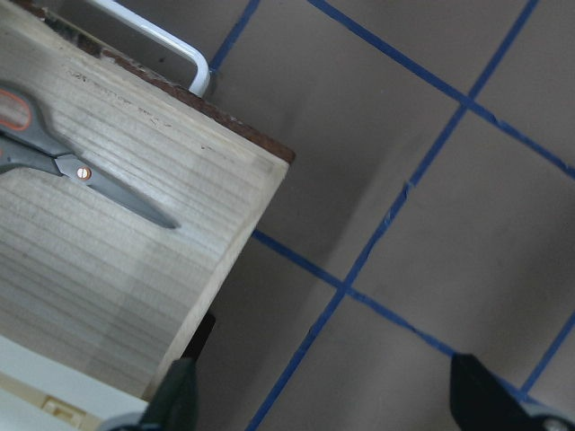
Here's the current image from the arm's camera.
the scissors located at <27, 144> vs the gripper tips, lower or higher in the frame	Higher.
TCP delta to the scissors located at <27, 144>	Left by 215mm, up by 99mm, forward by 170mm.
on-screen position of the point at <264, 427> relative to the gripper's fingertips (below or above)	Below.
